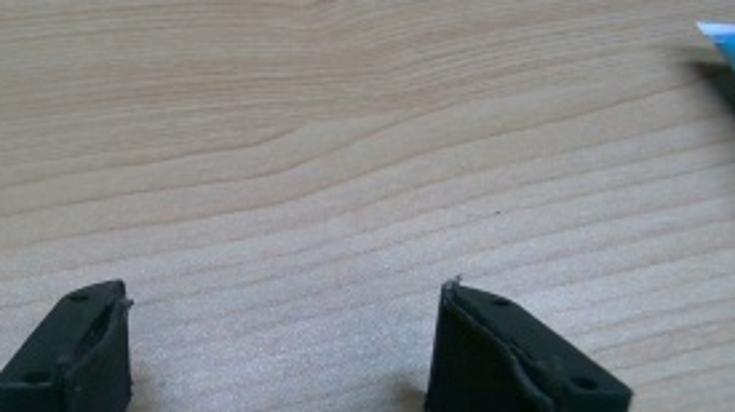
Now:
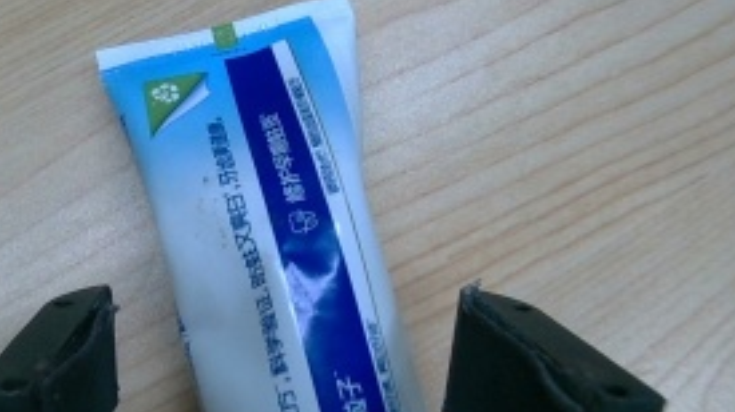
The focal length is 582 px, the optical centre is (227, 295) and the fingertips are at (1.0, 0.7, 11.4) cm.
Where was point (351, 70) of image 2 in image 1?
out of view
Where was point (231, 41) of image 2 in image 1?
out of view
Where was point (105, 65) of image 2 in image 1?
[712, 33]
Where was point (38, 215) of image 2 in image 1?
[628, 132]
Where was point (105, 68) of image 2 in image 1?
[712, 35]
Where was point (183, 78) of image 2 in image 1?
out of view
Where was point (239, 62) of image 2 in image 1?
out of view
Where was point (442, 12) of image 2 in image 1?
out of view
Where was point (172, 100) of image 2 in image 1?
out of view
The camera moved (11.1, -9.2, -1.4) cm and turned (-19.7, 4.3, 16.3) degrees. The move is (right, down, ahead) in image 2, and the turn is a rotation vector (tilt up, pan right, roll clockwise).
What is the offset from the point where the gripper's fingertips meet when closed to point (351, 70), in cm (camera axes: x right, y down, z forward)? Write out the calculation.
Match in image 1: out of view, so can't triangulate
Depth by eye ≈ 12.5 cm
Right of the camera = (x − centre x) × depth / focal length = (351 − 227) × 12.5 / 582 = 2.7 cm
Down from the camera = (y − centre y) × depth / focal length = (70 − 295) × 12.5 / 582 = -4.8 cm
Offset = (right, down, depth) − fingertips = (2.7, -4.8, 12.5) − (1.0, 0.7, 11.4) = (1.7, -5.5, 1.1) cm
Between the fingers? no
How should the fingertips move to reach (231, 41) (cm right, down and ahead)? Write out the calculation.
Match in image 1: out of view, so can't triangulate
Depth by eye ≈ 13.1 cm
Right of the camera = (x − centre x) × depth / focal length = (231 − 227) × 13.1 / 582 = 0.1 cm
Down from the camera = (y − centre y) × depth / focal length = (41 − 295) × 13.1 / 582 = -5.7 cm
Offset = (right, down, depth) − fingertips = (0.1, -5.7, 13.1) − (1.0, 0.7, 11.4) = (-0.9, -6.4, 1.7) cm
Between the fingers? no
